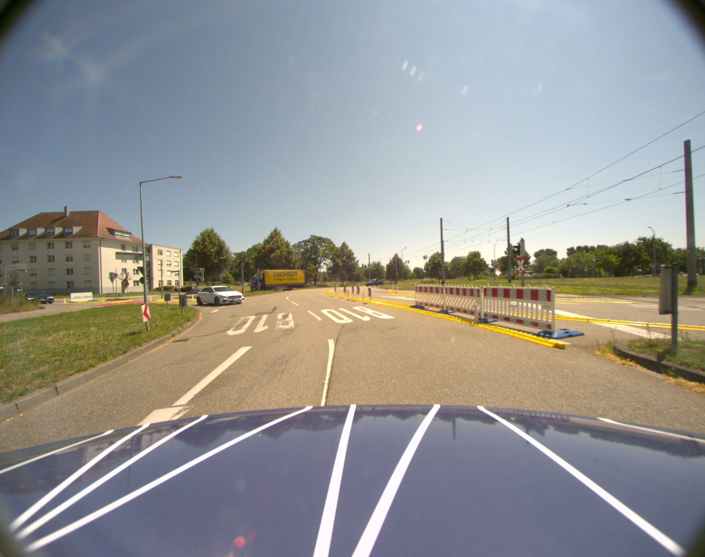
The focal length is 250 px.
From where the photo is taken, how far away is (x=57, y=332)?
8.88m

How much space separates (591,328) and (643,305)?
5.60 meters

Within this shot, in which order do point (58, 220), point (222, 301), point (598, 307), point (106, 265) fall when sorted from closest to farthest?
point (598, 307) → point (222, 301) → point (106, 265) → point (58, 220)

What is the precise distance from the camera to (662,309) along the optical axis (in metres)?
8.59

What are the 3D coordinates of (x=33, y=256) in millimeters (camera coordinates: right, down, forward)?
(-67158, -5075, 51828)

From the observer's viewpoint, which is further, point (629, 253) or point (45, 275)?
point (629, 253)

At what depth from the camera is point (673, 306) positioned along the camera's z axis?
9.07 meters

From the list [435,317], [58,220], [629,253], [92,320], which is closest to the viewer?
[435,317]

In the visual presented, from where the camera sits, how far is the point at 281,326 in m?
9.02

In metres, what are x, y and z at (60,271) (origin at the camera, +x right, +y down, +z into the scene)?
(-60.95, -1.94, 51.39)

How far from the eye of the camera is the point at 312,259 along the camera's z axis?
6592 cm

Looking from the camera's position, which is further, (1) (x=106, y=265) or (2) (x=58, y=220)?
(2) (x=58, y=220)

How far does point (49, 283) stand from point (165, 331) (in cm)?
7233

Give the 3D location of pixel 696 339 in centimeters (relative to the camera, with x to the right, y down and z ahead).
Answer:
(717, 122, 517)

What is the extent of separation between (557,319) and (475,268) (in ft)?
230

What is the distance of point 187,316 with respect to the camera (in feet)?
37.2

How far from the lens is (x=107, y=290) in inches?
2001

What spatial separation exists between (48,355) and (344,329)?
285 inches

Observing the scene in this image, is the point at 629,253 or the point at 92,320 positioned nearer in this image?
the point at 92,320

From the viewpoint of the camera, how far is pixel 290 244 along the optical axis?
164 ft

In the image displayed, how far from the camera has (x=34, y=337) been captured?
838 centimetres

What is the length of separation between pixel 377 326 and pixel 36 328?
13808 mm

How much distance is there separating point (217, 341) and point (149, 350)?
1542 millimetres
